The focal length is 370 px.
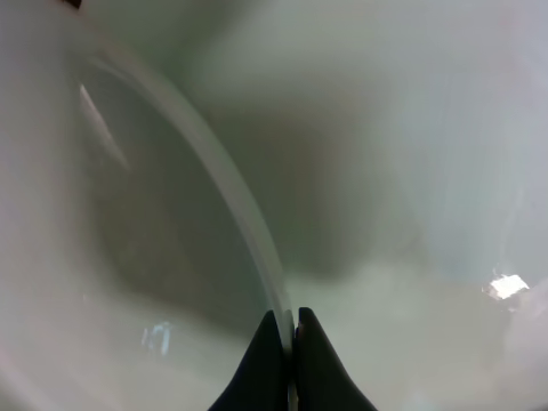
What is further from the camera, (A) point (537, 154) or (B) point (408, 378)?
(B) point (408, 378)

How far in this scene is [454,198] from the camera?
0.329ft

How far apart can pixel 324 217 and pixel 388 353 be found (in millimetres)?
50

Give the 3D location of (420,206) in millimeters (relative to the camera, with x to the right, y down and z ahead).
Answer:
(41, 0, 104)

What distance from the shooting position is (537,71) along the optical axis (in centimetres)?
8.6

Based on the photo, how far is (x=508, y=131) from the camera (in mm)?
92

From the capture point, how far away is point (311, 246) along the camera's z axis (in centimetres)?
11.7

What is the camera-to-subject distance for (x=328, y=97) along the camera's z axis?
0.337 ft

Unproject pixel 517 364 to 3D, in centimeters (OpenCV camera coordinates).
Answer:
(7.2, 4.7, 10.7)

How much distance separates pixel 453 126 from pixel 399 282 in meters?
0.05

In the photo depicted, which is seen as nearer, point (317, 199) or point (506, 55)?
point (506, 55)

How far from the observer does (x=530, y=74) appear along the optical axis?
0.09m

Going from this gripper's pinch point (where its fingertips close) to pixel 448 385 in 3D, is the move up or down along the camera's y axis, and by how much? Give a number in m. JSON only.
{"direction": "down", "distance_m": 0.022}

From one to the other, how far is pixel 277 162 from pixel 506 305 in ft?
0.26

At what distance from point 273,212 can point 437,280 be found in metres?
0.05

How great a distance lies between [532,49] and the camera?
0.09 m

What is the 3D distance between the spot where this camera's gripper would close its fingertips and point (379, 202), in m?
0.05

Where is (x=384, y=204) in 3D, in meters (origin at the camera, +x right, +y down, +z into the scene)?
(0.032, 0.000, 0.107)

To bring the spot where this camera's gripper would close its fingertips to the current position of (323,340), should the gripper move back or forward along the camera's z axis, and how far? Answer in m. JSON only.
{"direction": "back", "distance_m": 0.020}

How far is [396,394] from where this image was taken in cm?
12.2

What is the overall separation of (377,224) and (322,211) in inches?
0.66

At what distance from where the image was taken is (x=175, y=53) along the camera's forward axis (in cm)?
10.9

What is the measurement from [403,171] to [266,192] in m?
0.04

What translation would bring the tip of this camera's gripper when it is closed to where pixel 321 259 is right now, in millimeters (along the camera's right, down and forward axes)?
(14, -17, 22)
